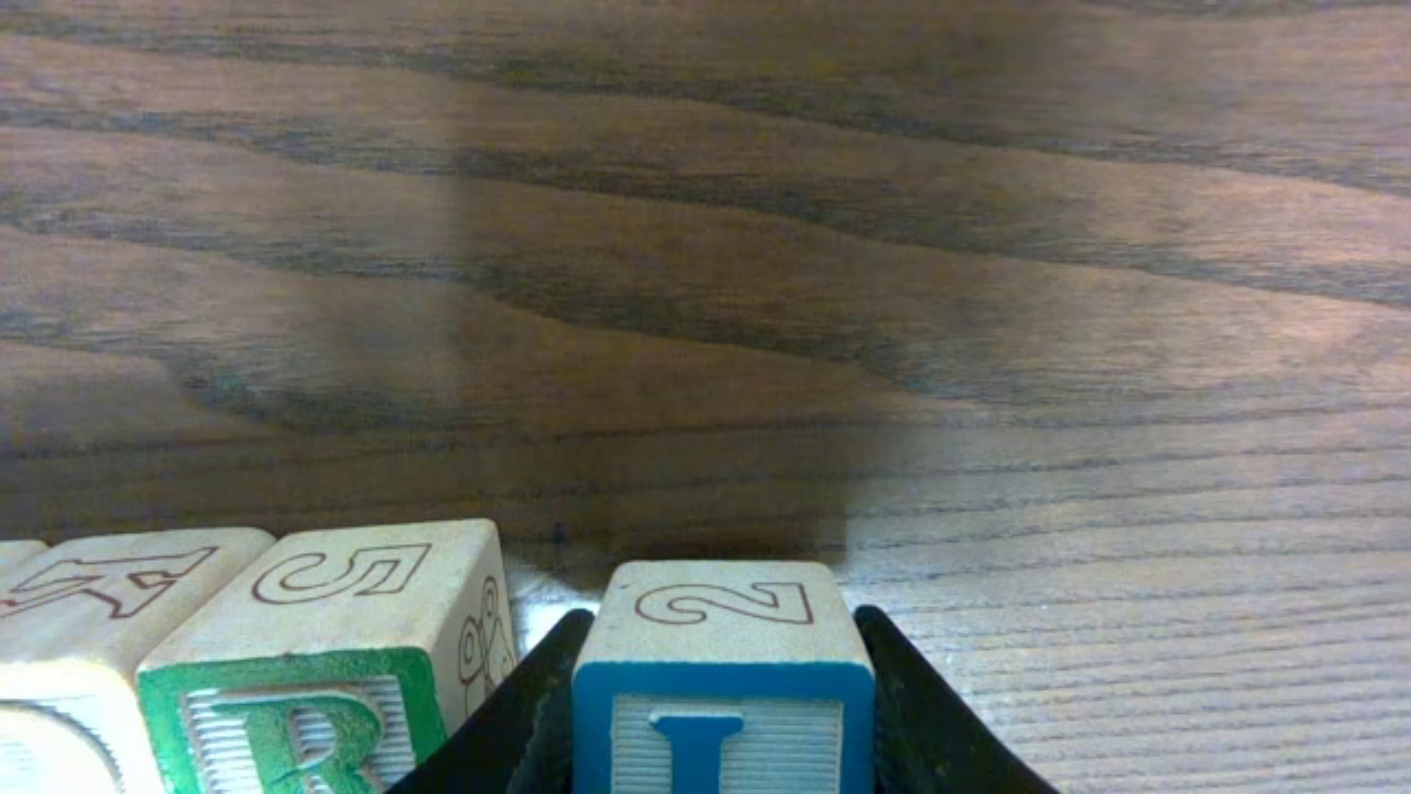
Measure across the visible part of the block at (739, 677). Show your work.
Real size ≈ 3.1 cm
Edges: (574, 677), (874, 677)
Size in the image = 874 − 574 = 300 px
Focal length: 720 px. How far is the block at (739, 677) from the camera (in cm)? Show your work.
Depth = focal length × real size ÷ size in the image = 720 × 3.1 ÷ 300 = 7.4 cm
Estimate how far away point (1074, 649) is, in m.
0.114
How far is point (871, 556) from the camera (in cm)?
10.7
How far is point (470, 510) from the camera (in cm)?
10.1
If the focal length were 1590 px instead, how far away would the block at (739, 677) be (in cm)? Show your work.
Depth = focal length × real size ÷ size in the image = 1590 × 3.1 ÷ 300 = 16.4 cm
